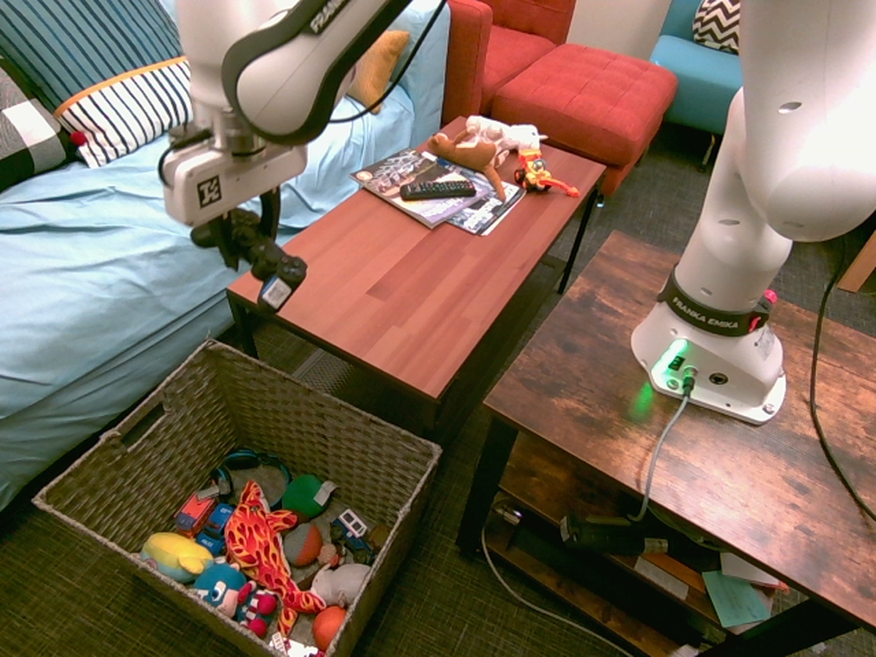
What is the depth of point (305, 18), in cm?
43.4
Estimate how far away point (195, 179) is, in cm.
57.9
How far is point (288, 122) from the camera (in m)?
0.48
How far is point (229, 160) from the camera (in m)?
0.61
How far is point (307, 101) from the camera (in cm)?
46.8
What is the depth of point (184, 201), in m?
0.58
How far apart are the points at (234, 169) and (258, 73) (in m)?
0.19
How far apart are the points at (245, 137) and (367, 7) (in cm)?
22.3
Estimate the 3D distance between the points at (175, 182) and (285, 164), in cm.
15.4
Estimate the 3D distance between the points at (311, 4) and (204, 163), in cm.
22.8
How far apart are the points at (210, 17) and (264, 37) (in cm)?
10.2
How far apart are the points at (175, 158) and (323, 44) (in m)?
0.22
